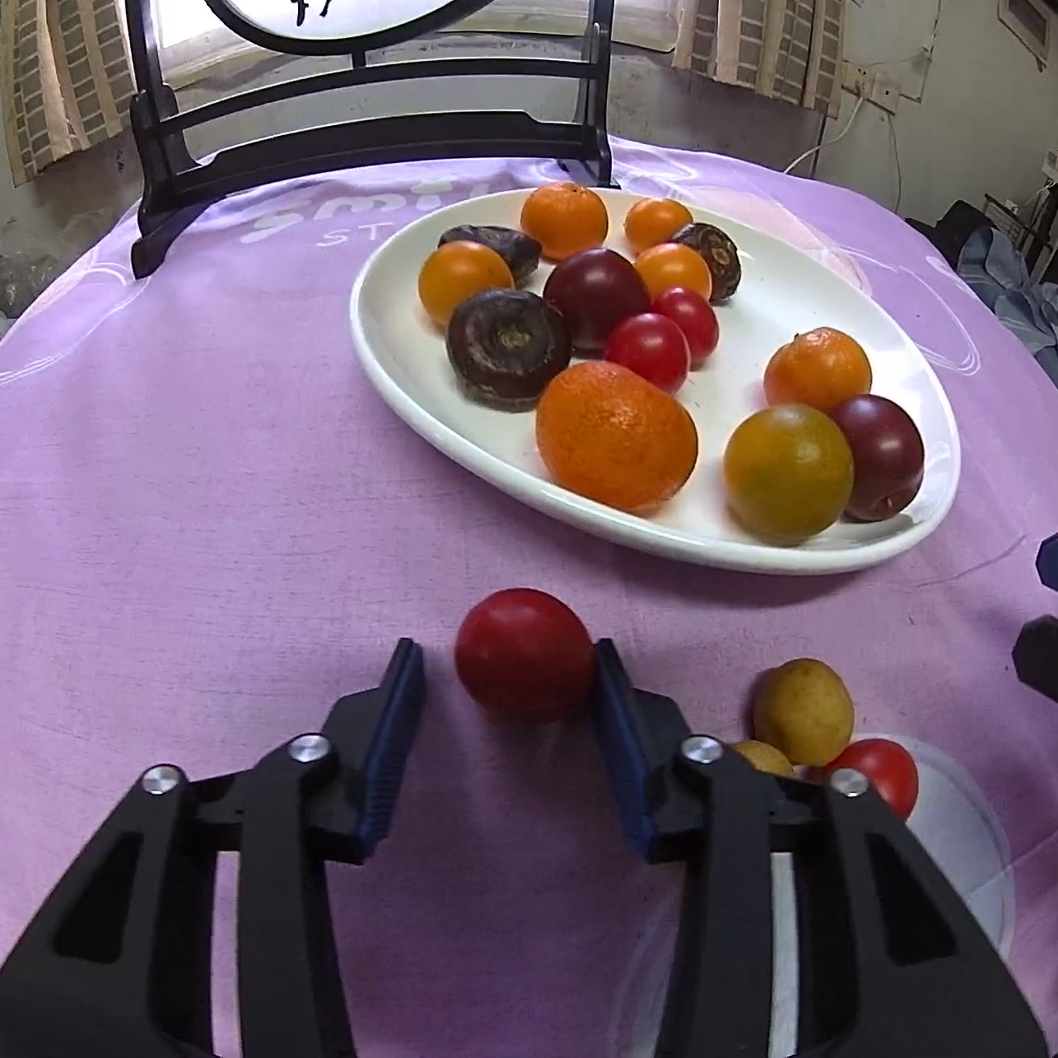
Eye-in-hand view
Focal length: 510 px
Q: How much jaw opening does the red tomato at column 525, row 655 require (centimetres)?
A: 3.1
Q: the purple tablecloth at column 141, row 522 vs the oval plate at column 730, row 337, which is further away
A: oval plate
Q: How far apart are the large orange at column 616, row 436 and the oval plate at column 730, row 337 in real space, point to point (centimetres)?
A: 13.4
